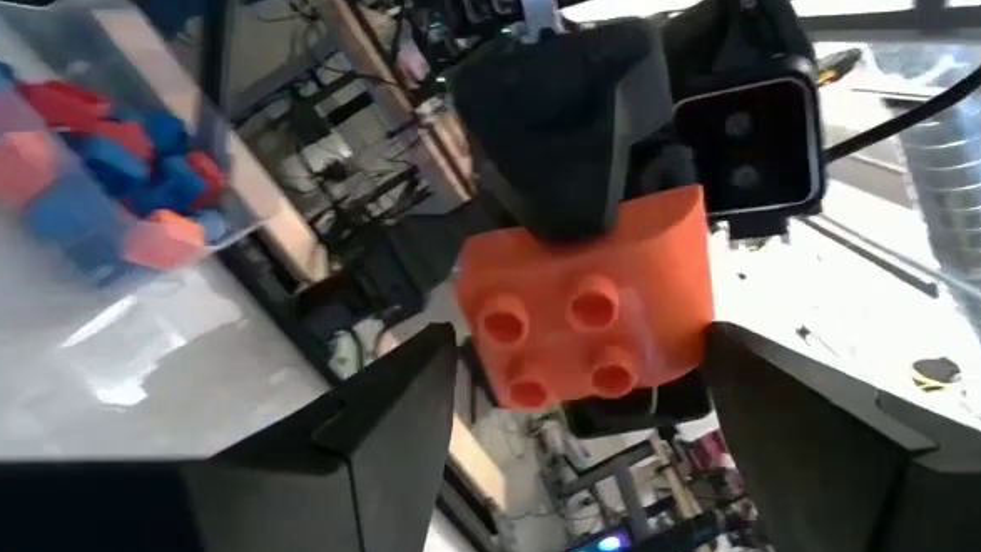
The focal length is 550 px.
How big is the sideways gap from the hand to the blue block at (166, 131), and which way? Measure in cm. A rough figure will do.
28 cm to the left, roughly.
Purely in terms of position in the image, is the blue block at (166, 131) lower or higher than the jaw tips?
In the image, the blue block at (166, 131) appears higher than the jaw tips.
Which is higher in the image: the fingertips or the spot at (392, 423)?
In the image, the fingertips appear higher than the spot at (392, 423).
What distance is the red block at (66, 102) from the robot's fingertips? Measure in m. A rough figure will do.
The red block at (66, 102) is 0.39 m away.
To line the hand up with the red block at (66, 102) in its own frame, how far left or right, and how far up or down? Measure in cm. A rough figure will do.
It's 30 cm to the left and 3 cm up in the gripper's frame.
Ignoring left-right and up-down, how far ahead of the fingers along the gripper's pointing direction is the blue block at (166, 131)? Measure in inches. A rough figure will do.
Roughly 12 in.
